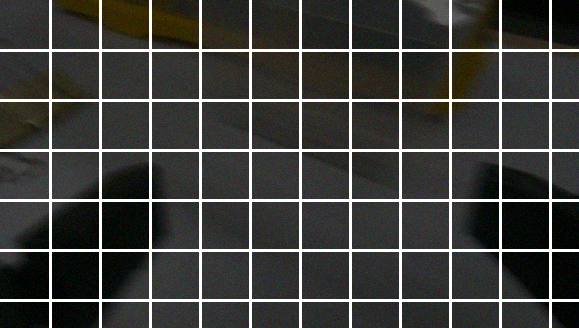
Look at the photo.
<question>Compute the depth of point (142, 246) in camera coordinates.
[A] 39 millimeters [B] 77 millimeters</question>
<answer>[B]</answer>
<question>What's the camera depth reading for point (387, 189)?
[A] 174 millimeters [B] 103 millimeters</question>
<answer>[A]</answer>
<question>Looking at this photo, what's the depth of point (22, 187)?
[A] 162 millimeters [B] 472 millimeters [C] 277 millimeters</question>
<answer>[A]</answer>
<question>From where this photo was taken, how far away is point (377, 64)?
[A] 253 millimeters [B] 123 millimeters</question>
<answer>[B]</answer>
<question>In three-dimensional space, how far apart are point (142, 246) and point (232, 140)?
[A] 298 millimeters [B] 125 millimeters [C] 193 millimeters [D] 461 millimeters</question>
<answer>[B]</answer>
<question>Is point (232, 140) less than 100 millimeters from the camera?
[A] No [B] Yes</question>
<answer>[A]</answer>
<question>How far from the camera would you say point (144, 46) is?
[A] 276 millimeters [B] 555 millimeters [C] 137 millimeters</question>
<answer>[A]</answer>
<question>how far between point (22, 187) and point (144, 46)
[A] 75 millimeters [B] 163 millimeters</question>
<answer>[B]</answer>
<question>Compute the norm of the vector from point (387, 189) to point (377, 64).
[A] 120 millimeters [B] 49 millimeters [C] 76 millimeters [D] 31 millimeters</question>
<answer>[C]</answer>
